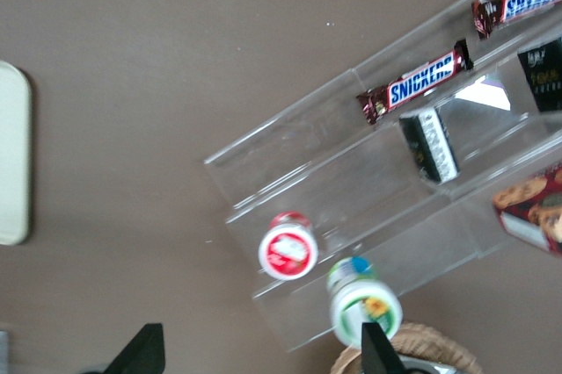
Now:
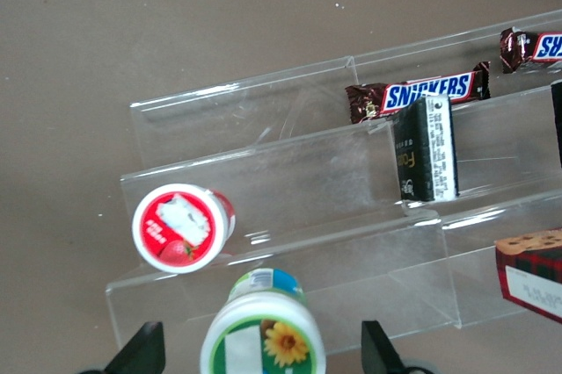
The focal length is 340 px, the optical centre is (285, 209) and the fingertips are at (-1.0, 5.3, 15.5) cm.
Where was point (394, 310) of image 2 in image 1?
[433, 259]
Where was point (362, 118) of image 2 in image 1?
[376, 117]
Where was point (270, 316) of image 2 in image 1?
[362, 296]
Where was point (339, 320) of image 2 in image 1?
[400, 275]
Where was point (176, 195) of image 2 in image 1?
[281, 236]
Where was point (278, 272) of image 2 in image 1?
[354, 259]
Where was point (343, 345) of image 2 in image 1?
[406, 288]
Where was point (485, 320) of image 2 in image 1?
[496, 248]
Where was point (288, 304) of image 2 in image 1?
[370, 286]
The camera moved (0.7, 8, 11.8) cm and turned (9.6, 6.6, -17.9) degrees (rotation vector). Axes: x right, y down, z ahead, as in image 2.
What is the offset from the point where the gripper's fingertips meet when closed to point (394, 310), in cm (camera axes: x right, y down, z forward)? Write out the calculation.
Same point in image 1: (433, 259)
Lens distortion: small
Corrected for the turn = (433, 259) rotated by (-9.6, -6.6, 17.9) degrees = (364, 353)
Parallax in y = 353 - 310 = 43 px
Pixels from centre = 353 - 209 = 144 px
Depth = (focal length · move down - pixels from centre · move ahead) / parallax = (340 · 8 - 144 · 11.8) / 43 = (2720 - 1699.2) / 43 = 1020.8 / 43 = 23.7 cm
Right of the camera = (x - centre x) · depth / focal length = (394 - 285) · 23.7 / 340 = 7.6 cm
Down from the camera = (y - centre y) · depth / focal length = (310 - 209) · 23.7 / 340 = 7.0 cm
Offset = (right, down, depth) - fingertips = (7.6, 7.0, 23.7) - (-1.0, 5.3, 15.5) = (8.6, 1.7, 8.2) cm
Between the fingers? no
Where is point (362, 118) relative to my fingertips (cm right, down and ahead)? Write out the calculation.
Same point in image 1: (376, 117)
Lens distortion: small
Corrected for the turn = (376, 117) rotated by (-9.6, -6.6, 17.9) degrees = (348, 201)
Parallax in y = 201 - 118 = 83 px
Pixels from centre = 201 - 209 = -8 px
Depth = (focal length · move down - pixels from centre · move ahead) / parallax = (340 · 8 - (-8) · 11.8) / 83 = (2720 - (-94.4)) / 83 = 2814.4 / 83 = 33.9 cm
Right of the camera = (x - centre x) · depth / focal length = (362 - 285) · 33.9 / 340 = 7.7 cm
Down from the camera = (y - centre y) · depth / focal length = (118 - 209) · 33.9 / 340 = -9.1 cm
Offset = (right, down, depth) - fingertips = (7.7, -9.1, 33.9) - (-1.0, 5.3, 15.5) = (8.7, -14.4, 18.4) cm
Between the fingers? no
